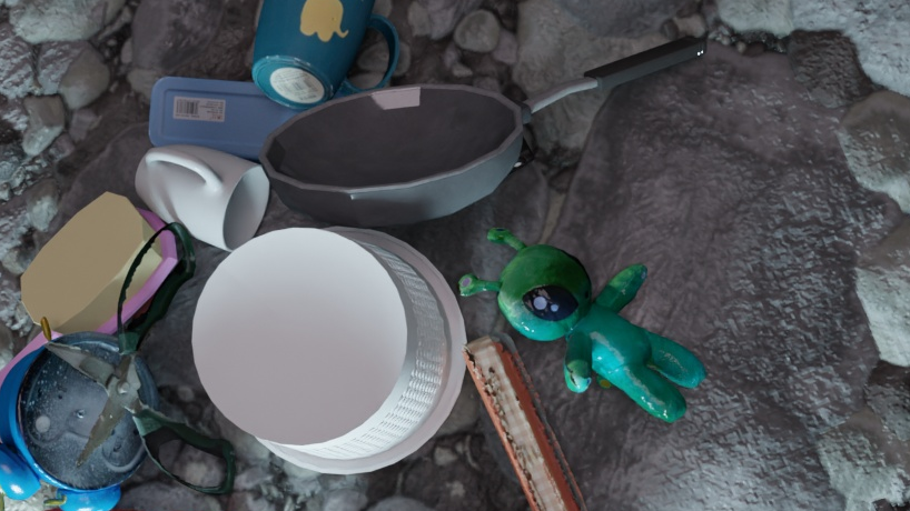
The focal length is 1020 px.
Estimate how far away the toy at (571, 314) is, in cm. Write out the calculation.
Endpoints: (457, 288), (706, 368)
Actual span ≈ 19.3 cm
Apparent span = √((706 − 457)² + (368 − 288)²) = 262 px
Distance = focal length × actual span / apparent span = 1020 × 19.3 / 262 = 75.1 cm
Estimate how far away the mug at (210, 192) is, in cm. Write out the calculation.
Endpoints: (136, 171), (264, 215)
Actual span ≈ 10.4 cm
Apparent span = √((264 − 136)² + (215 − 171)²) = 135 px
Distance = focal length × actual span / apparent span = 1020 × 10.4 / 135 = 78.6 cm
